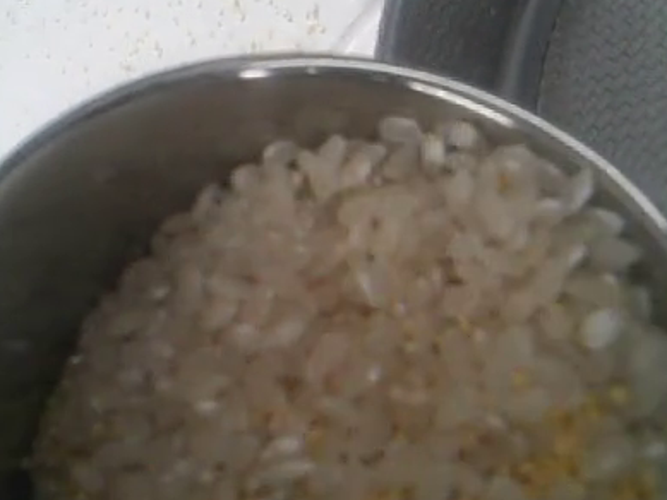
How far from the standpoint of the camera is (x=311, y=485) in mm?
82

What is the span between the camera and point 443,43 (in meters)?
0.183

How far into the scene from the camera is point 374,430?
0.284 feet

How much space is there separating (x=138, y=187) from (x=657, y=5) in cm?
13.4

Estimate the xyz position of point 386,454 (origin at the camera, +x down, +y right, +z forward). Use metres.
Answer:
(0.020, 0.005, 0.085)

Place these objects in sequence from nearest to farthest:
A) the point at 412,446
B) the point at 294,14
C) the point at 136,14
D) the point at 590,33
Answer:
the point at 412,446
the point at 590,33
the point at 294,14
the point at 136,14

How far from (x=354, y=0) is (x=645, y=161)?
107mm

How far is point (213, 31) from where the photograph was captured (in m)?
0.298

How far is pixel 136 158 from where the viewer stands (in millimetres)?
101

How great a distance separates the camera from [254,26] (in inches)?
11.17

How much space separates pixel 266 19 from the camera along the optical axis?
27.9 cm

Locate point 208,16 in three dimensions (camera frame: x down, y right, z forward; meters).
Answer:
(-0.085, -0.045, 0.300)

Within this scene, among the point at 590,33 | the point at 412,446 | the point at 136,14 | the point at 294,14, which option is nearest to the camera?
the point at 412,446

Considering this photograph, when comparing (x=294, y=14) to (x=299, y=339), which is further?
(x=294, y=14)

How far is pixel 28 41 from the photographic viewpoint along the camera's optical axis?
1.294 ft

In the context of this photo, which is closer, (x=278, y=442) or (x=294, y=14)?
(x=278, y=442)

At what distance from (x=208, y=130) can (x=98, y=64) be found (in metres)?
0.269

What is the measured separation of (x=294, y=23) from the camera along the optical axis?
270 mm

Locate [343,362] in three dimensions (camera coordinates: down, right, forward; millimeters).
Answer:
(12, 1, 91)

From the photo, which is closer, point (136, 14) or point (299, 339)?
point (299, 339)

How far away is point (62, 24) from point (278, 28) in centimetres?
14.7

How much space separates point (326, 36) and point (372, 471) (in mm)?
197
